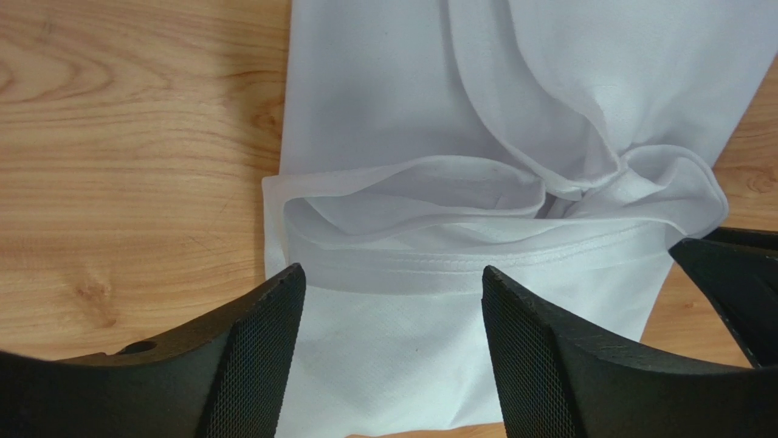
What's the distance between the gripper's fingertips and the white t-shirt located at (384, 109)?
Around 6.7 centimetres.
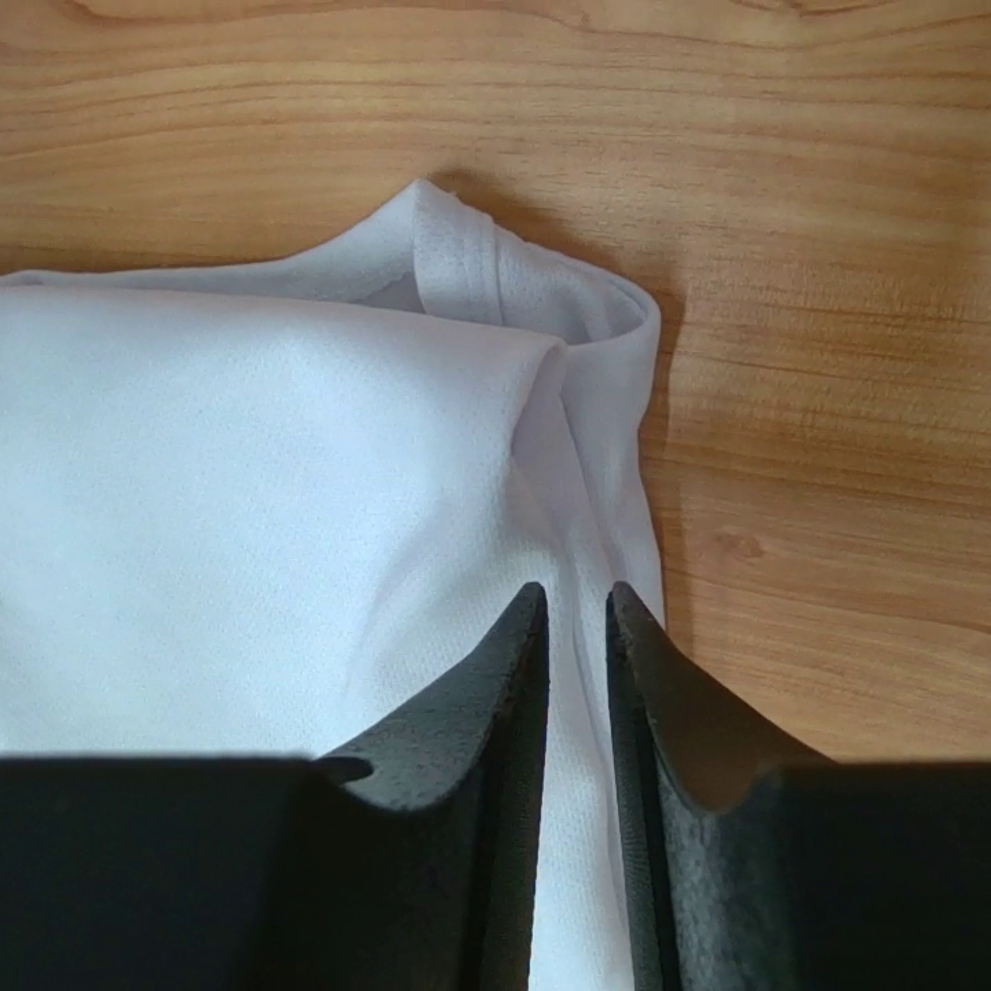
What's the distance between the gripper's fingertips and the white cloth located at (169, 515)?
Around 9.8 centimetres.
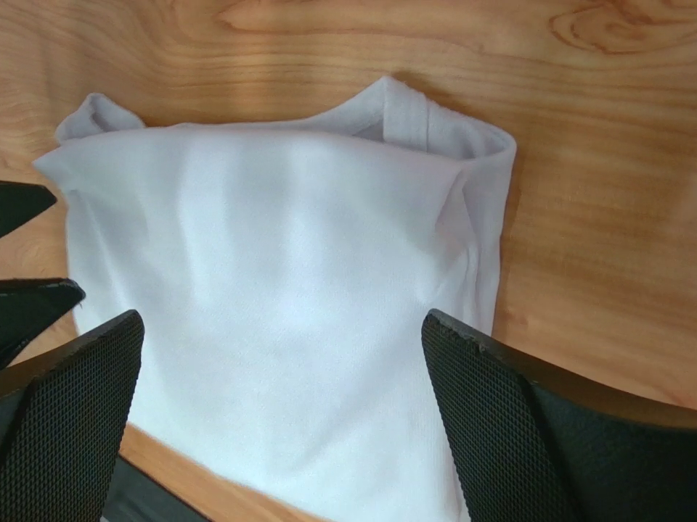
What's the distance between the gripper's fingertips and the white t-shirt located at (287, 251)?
Around 4.9 centimetres.
